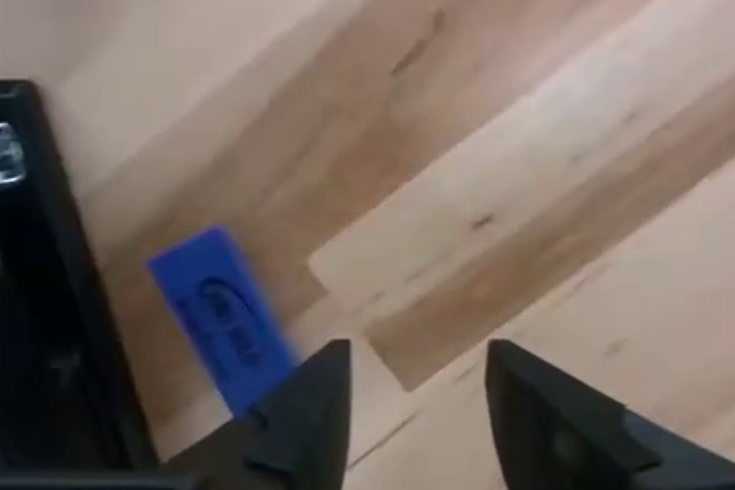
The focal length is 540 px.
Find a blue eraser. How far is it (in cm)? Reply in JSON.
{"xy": [224, 315], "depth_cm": 13.4}
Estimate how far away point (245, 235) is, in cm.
13.3
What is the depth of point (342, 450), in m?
0.093
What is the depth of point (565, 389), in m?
0.081
